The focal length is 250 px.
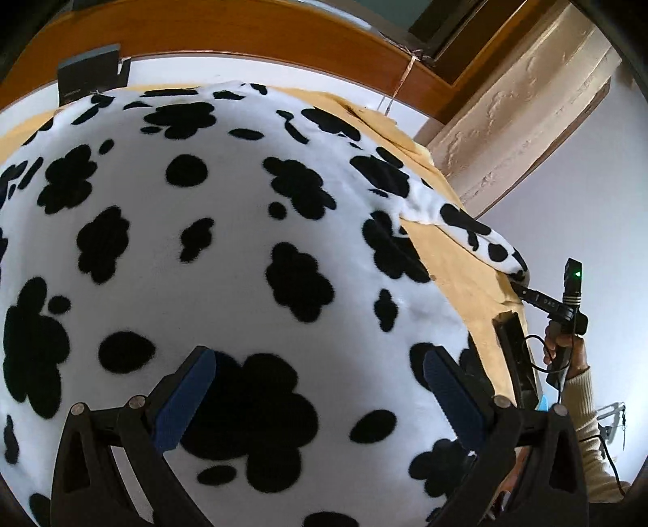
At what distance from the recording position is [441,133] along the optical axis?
1.757 ft

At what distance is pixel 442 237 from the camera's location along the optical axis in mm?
286

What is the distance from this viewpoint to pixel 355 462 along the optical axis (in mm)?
123

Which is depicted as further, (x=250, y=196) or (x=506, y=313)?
(x=506, y=313)

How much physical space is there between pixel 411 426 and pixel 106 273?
22.7cm

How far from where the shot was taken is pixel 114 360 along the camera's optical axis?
0.097 metres

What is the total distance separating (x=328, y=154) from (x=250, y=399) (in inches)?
9.67

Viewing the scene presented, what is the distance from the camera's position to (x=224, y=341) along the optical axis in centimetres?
13.3

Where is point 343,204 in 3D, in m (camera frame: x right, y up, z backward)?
(0.022, 0.066, -0.221)

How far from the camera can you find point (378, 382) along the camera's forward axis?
0.153 m

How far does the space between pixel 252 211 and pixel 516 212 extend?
1632mm

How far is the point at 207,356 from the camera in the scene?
0.097m

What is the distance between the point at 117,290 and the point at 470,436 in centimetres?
19.0

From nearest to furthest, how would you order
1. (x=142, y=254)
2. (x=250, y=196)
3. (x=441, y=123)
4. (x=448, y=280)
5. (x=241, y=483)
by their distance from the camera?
(x=241, y=483) → (x=142, y=254) → (x=250, y=196) → (x=448, y=280) → (x=441, y=123)

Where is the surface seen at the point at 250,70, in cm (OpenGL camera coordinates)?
(-11.0, 32.5, -28.2)

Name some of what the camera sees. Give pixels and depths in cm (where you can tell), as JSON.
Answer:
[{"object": "yellow cloth-covered table", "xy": [457, 259], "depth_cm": 28.2}, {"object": "cream sleeve", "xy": [583, 401]}, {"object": "dark box", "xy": [91, 73]}]

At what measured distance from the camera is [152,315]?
0.398 feet

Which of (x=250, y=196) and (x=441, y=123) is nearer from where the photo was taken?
(x=250, y=196)
